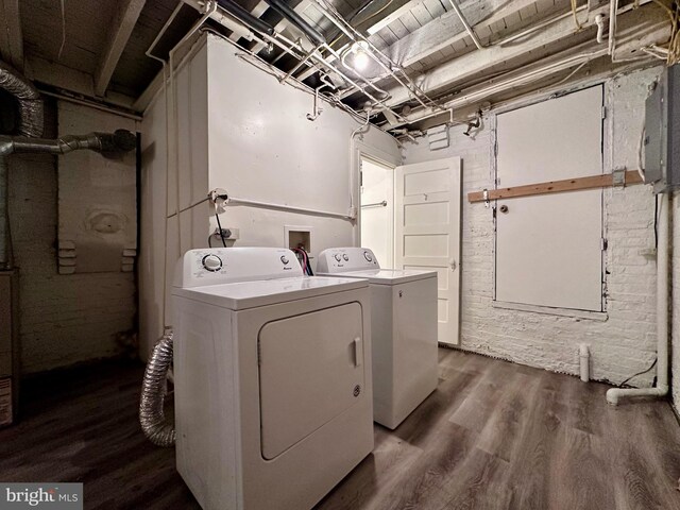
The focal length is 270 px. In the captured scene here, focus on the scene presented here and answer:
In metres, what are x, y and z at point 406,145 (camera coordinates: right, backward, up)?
(0.83, -3.43, 1.37)

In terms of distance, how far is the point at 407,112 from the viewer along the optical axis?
2920 millimetres

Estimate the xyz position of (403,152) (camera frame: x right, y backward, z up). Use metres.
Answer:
(0.80, -3.46, 1.29)

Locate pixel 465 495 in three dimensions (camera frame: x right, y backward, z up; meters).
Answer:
(0.57, -1.24, -1.08)

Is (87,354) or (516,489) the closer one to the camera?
(516,489)

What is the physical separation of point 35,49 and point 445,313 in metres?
4.37

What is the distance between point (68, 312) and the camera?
257 centimetres

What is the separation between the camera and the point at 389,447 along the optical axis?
1559 mm

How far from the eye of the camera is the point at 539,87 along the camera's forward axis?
2514 millimetres

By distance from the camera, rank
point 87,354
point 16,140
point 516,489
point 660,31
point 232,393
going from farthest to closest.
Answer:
point 87,354, point 16,140, point 660,31, point 516,489, point 232,393

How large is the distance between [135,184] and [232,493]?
2.98m

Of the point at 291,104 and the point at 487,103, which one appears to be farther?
the point at 487,103

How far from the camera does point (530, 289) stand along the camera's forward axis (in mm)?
2584

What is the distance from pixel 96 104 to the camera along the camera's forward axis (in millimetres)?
2598

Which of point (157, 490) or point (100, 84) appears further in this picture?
point (100, 84)

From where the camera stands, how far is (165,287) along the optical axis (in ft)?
6.80

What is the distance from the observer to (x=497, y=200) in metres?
2.75

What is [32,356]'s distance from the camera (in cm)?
238

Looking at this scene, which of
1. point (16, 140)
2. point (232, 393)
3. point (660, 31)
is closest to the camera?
point (232, 393)

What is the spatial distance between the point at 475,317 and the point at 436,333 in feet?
3.31

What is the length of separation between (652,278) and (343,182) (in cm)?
256

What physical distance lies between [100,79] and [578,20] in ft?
11.9

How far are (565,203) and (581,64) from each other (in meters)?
1.08
